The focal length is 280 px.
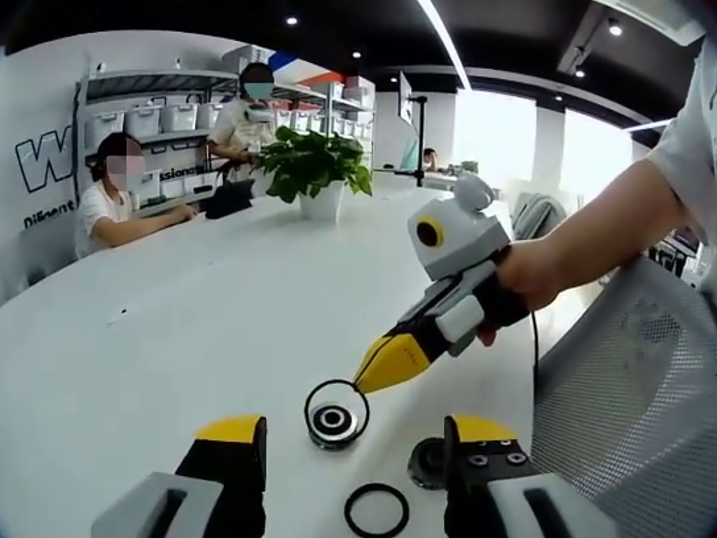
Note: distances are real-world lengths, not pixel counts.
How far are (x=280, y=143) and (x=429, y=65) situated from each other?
14.541 ft

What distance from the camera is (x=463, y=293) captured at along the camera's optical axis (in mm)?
183

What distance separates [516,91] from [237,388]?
19.135 ft

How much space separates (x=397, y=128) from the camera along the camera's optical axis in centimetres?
474.0

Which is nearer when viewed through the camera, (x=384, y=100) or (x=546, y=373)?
(x=546, y=373)

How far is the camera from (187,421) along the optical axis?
0.199 m

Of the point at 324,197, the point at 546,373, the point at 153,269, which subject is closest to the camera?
the point at 546,373

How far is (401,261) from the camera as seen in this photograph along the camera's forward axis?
0.566 metres

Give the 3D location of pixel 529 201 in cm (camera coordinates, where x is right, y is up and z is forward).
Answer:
(60.0, 25.3, 84.0)

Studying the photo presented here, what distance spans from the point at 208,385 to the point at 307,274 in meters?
0.284

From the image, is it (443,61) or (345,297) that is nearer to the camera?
(345,297)

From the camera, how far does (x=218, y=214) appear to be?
3.071ft

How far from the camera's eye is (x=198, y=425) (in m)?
0.197

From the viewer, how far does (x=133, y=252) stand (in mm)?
628

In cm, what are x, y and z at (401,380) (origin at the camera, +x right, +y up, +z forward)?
(2.7, -7.1, 16.7)

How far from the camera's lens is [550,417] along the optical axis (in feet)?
0.683

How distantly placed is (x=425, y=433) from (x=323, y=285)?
11.87 inches

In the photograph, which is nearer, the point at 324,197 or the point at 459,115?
the point at 324,197

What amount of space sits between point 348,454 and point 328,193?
751 mm

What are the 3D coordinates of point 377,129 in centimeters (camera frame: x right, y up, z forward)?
(34.3, 265.4, 485.6)

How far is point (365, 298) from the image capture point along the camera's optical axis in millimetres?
425

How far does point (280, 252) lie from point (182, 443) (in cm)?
46.8

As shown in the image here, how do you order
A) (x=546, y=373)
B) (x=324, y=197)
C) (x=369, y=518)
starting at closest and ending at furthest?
(x=369, y=518) < (x=546, y=373) < (x=324, y=197)
